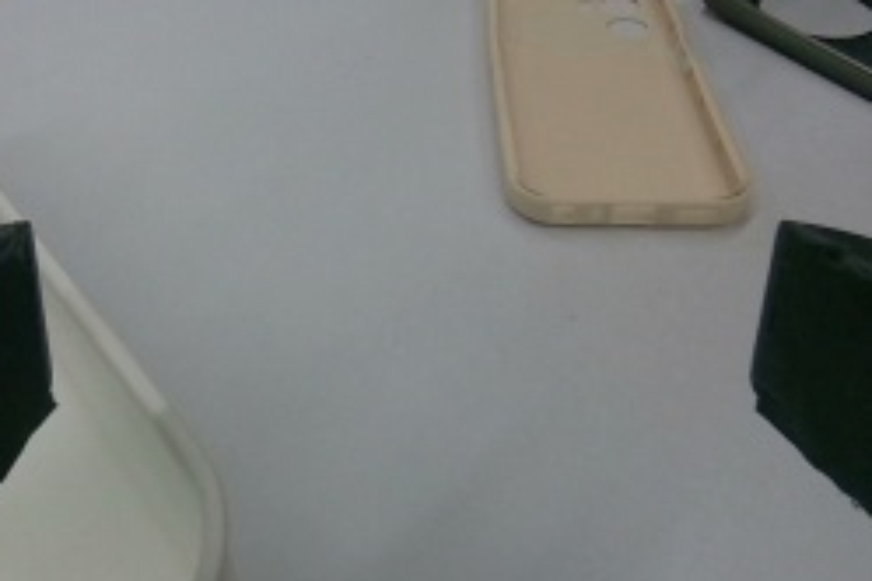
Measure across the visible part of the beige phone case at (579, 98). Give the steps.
Real span ≈ 8.6 cm
Edge pixels: (495, 98), (712, 98)
Span in pixels = 712 − 495 = 217 px
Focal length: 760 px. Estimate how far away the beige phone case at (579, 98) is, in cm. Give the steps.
Depth = focal length × real span ÷ span in pixels = 760 × 8.6 ÷ 217 = 30.1 cm
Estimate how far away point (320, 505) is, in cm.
19.6
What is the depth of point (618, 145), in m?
0.29
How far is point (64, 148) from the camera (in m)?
0.32
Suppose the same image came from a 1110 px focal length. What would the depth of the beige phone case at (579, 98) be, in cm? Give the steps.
Depth = focal length × real span ÷ span in pixels = 1110 × 8.6 ÷ 217 = 44.0 cm
